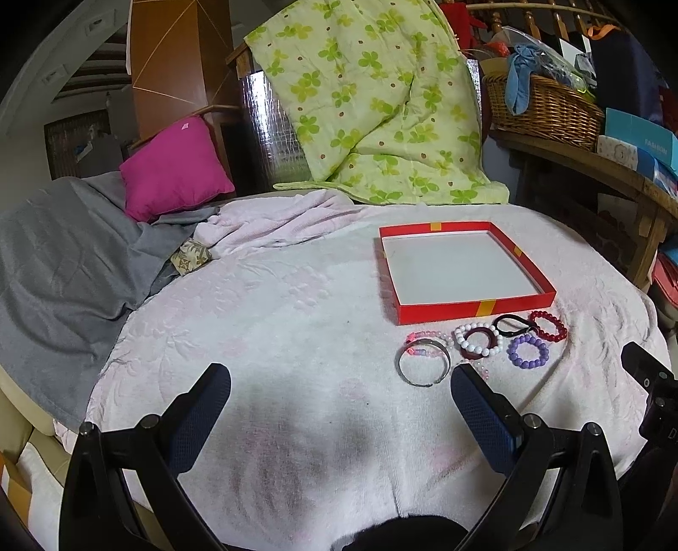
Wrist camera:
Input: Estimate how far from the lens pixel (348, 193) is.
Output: 31.0in.
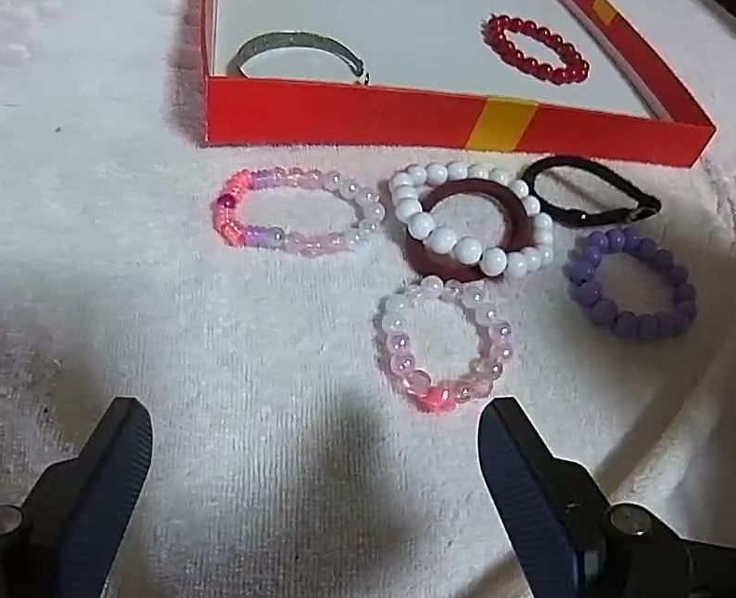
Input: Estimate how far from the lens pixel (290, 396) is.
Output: 6.6in.
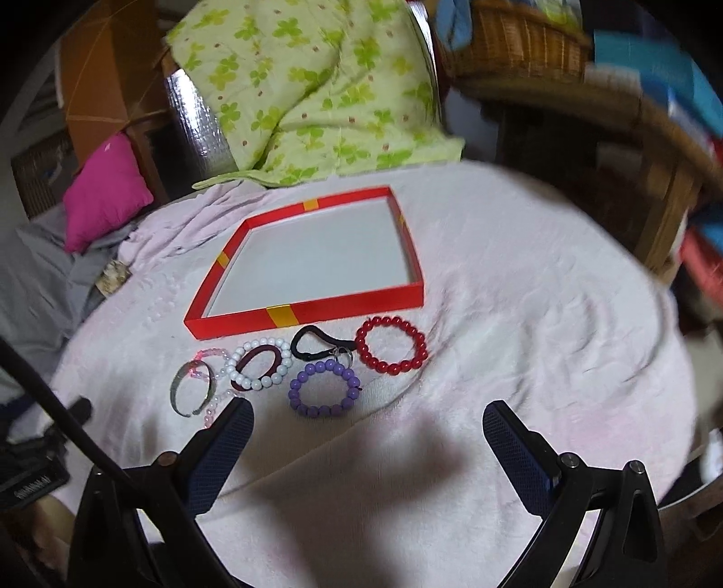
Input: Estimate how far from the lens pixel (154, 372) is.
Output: 10.7in.
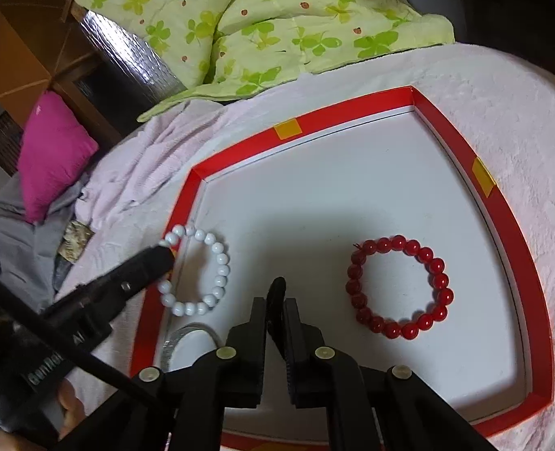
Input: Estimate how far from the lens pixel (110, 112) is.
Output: 27.6in.
